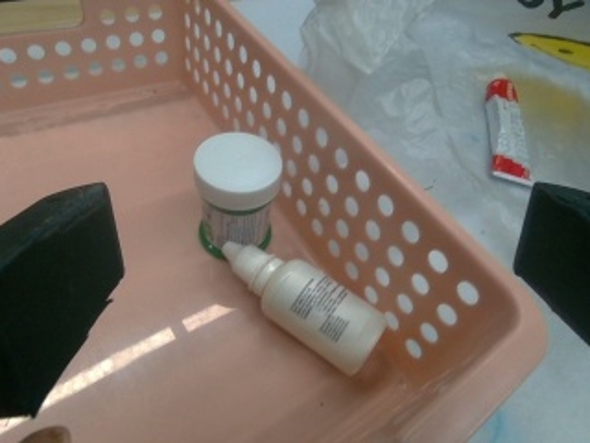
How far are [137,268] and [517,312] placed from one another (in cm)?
16.8

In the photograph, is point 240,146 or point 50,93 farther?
point 50,93

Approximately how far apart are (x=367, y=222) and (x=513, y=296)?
65mm

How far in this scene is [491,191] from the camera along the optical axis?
0.908ft

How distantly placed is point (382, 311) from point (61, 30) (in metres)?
0.246

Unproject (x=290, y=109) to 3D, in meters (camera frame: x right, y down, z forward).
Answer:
(-0.002, -0.054, 0.194)

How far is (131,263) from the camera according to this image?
8.00 inches

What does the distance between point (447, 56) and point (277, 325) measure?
1.070 feet

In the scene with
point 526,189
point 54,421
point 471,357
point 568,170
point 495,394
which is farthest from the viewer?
point 568,170

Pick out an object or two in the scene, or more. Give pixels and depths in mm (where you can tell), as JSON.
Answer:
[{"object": "pink perforated basket", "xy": [47, 102], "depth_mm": 261}, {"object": "white-lidded jar", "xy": [236, 181], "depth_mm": 174}, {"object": "white dropper bottle", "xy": [314, 309], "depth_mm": 168}, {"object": "crumpled clear plastic bag", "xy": [424, 83]}, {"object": "red-and-white tube", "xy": [507, 130], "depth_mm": 306}]

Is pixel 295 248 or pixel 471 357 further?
pixel 295 248

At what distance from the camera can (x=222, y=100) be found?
25.5 centimetres

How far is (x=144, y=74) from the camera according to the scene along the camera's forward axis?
28.3cm

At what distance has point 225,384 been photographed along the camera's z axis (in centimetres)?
17.3

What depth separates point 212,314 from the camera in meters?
0.192

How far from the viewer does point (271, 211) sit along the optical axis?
23.4 cm

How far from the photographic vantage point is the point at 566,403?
18.9 centimetres

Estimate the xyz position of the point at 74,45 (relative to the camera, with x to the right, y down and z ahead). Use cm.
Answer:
(-13.8, -11.0, 24.8)
